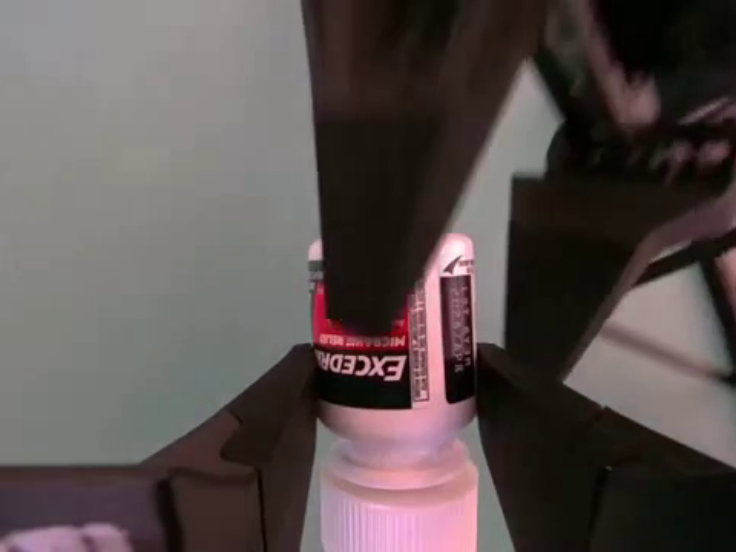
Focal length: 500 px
[request] What is the depth value of the spot at pixel <411, 209>? Use m.
[reply] roughly 0.066 m
[request] Depth of the spot at pixel <440, 477> from the viewer? Use m.
[reply] roughly 0.094 m
[request] Which is further into the scene, the spot at pixel <735, 193> or the spot at pixel <374, 411>?
[reply] the spot at pixel <735, 193>
[request] Need the farther of the spot at pixel <388, 338> and the spot at pixel <295, 149> from the camera.
[reply] the spot at pixel <295, 149>
[request] Distance of the white Excedrin bottle located at <394, 364> from the lens? Use m.
[reply] roughly 0.088 m
[request] Guess how far the spot at pixel <338, 91> is from the lens. Use m.
[reply] roughly 0.071 m
[request] Estimate the true distance between the white Excedrin bottle located at <394, 364> and the spot at pixel <338, 91>. Use m.
[reply] roughly 0.046 m
